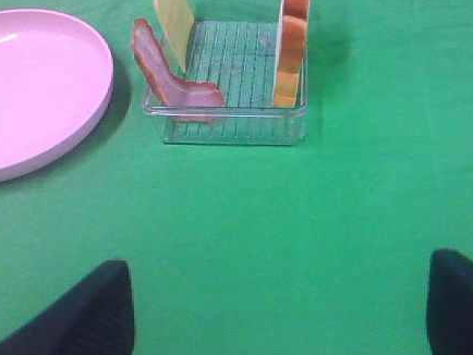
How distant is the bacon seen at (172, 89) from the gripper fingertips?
0.389 metres
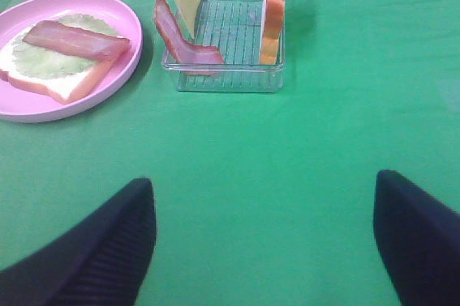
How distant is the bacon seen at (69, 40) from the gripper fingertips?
0.443 metres
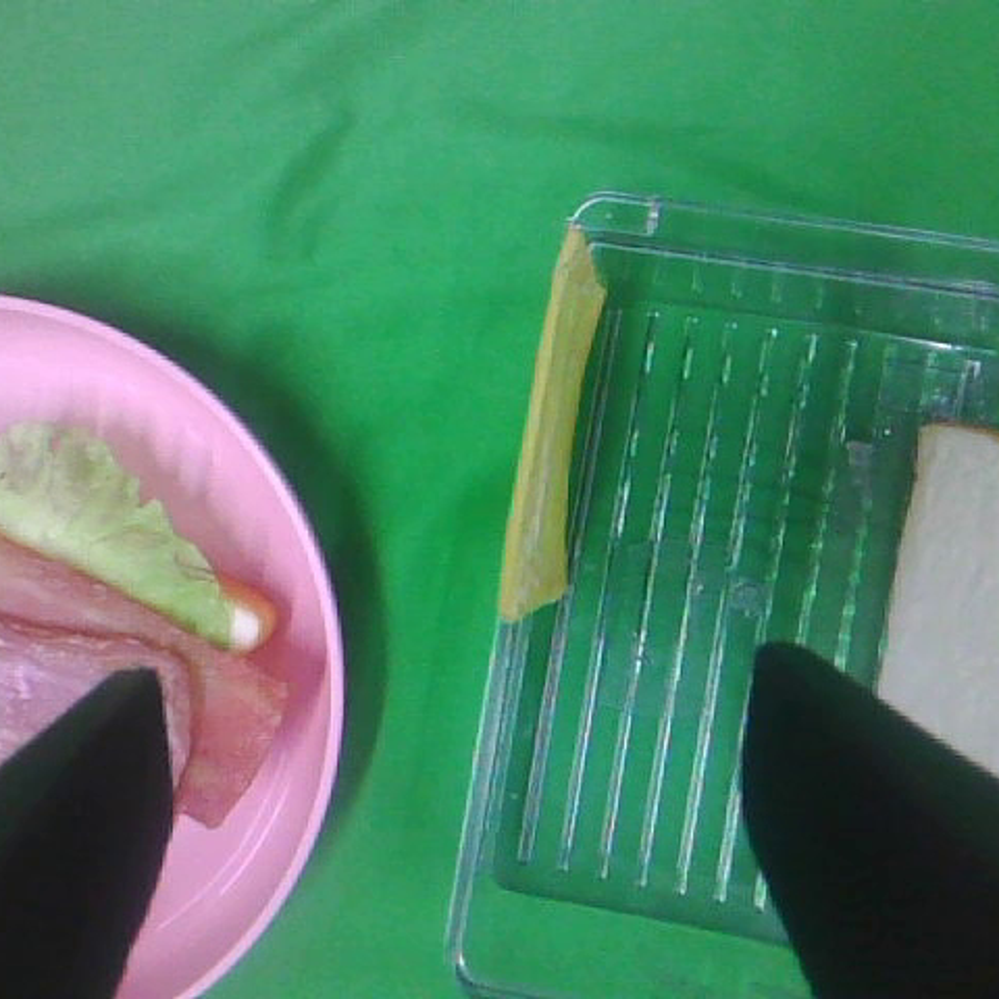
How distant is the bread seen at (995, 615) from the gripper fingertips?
0.172 metres
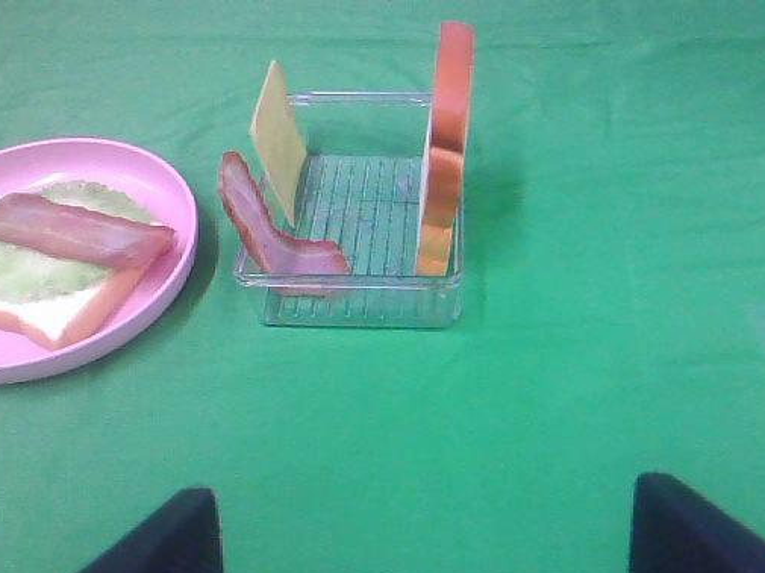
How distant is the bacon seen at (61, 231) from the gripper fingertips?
0.443 metres
